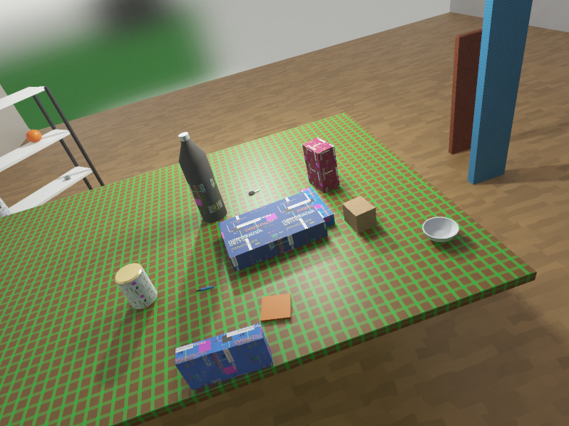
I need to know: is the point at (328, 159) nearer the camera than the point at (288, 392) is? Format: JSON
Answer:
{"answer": true}
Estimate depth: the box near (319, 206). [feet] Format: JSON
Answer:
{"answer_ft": 3.9}
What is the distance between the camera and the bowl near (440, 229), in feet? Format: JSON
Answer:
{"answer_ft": 3.4}
